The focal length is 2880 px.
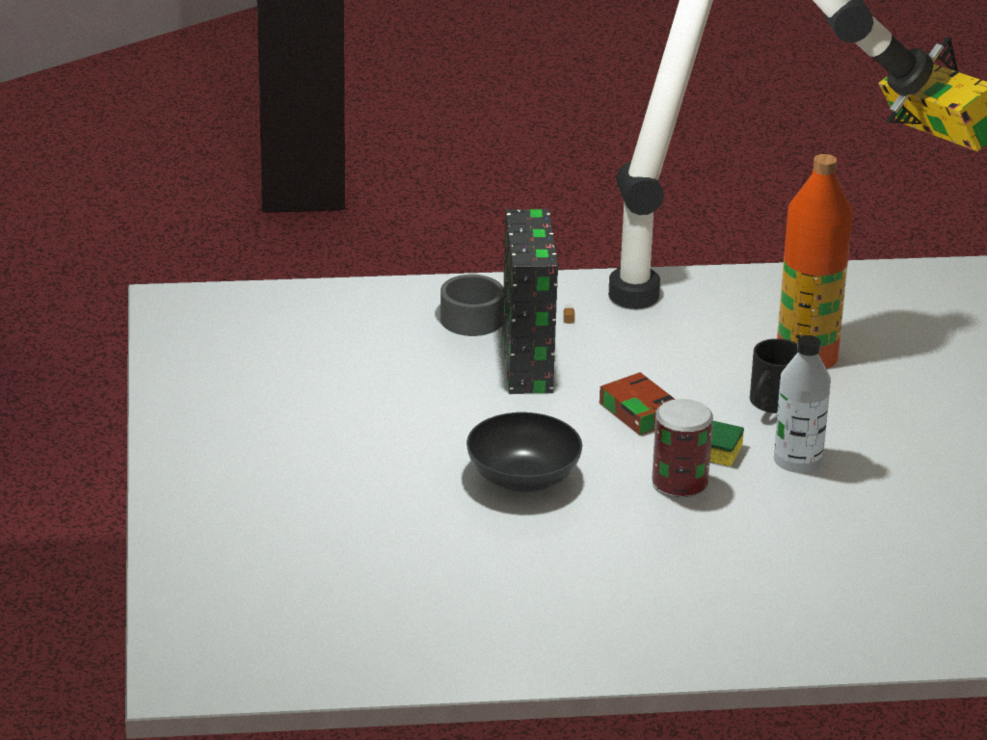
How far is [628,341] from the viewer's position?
4067 mm

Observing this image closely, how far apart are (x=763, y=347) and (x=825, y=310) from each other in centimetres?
10.4

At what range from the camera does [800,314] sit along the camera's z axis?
396.6 cm

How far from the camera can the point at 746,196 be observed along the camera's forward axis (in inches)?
228.86

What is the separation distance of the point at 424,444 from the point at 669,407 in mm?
342

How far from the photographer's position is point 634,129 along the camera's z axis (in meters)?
6.05

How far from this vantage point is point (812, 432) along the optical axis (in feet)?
12.36

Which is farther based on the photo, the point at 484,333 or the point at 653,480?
the point at 484,333

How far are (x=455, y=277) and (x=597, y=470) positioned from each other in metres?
0.46

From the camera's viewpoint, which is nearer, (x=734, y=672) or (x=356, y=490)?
(x=734, y=672)

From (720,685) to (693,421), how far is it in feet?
1.36

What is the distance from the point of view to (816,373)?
3.73 meters

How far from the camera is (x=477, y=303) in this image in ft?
13.57

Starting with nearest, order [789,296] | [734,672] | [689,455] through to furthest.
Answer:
[734,672]
[689,455]
[789,296]

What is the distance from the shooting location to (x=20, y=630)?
456.2cm

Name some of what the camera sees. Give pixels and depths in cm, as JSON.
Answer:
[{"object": "bowl", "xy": [523, 450], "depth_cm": 381.4}]

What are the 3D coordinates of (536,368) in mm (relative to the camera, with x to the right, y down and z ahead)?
(58, -2, 3925)

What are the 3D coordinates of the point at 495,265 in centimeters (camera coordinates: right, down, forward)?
(0.5, -20.2, 555.8)
